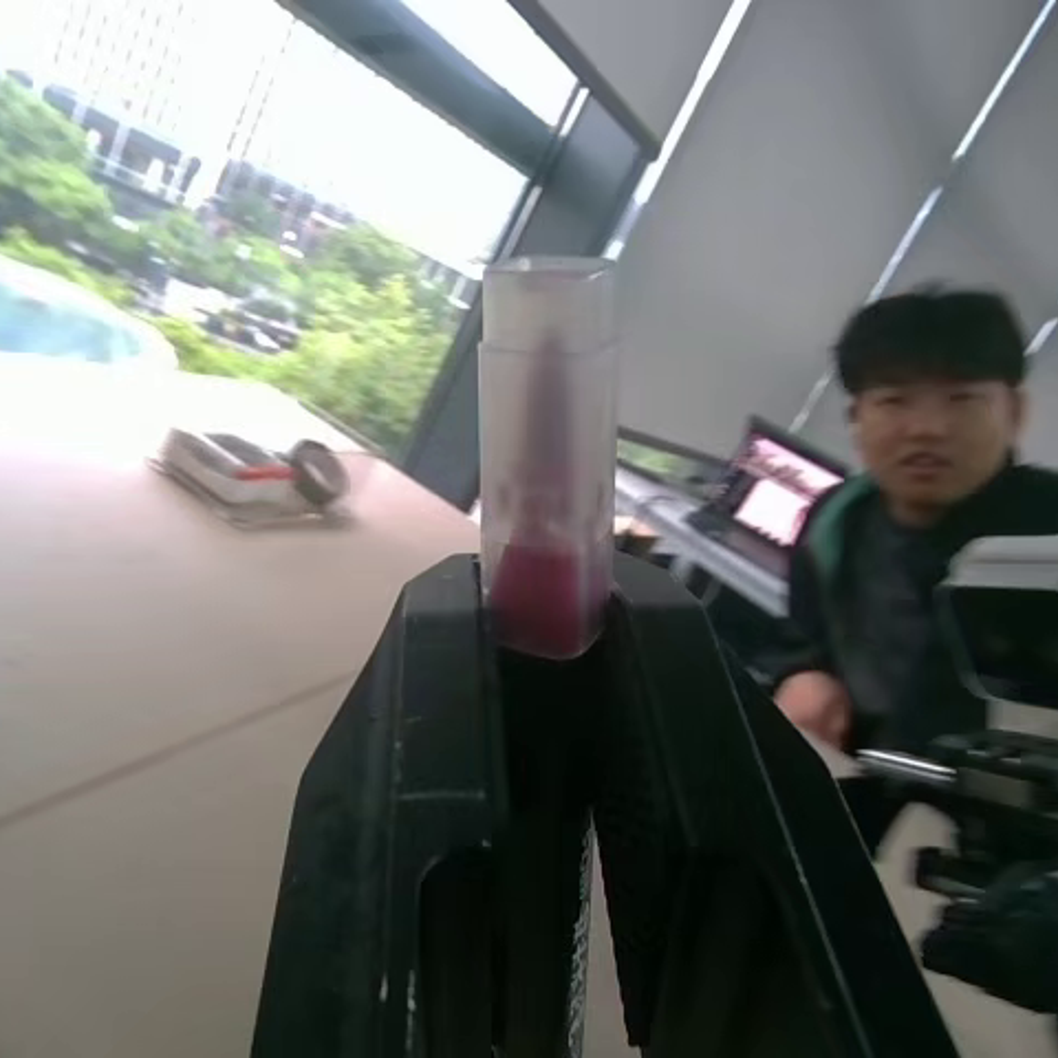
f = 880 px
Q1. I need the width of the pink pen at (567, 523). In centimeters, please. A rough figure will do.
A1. 1 centimeter.

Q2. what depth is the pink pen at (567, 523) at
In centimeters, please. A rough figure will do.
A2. 7 centimeters.

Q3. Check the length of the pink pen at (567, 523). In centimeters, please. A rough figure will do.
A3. 3 centimeters.

